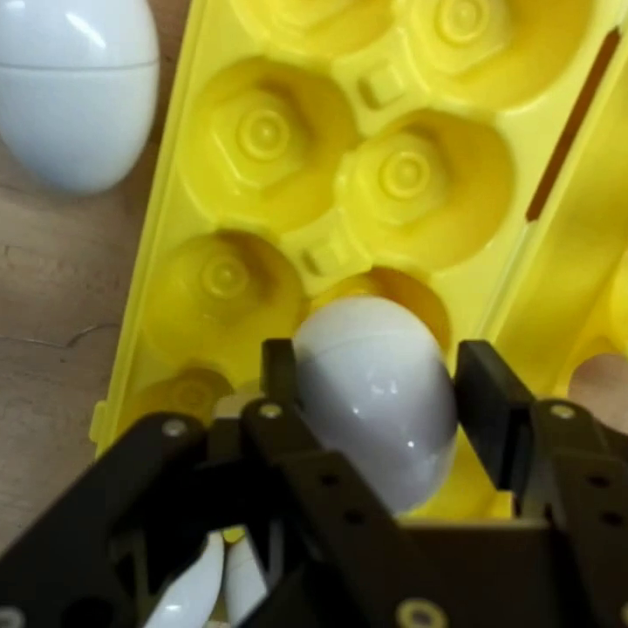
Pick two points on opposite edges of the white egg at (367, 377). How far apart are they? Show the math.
Real size ≈ 5.1 cm
Edges: (308, 318), (451, 461)
Apparent size = √((451 − 308)² + (461 − 318)²) = 202 px
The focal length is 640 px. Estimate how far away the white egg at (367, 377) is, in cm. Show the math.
Depth = focal length × real size ÷ apparent size = 640 × 5.1 ÷ 202 = 16.2 cm
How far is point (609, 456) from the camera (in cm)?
10.5
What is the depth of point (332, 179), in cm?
18.0
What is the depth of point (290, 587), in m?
0.085
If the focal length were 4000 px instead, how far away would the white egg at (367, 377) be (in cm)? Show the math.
Depth = focal length × real size ÷ apparent size = 4000 × 5.1 ÷ 202 = 101.0 cm
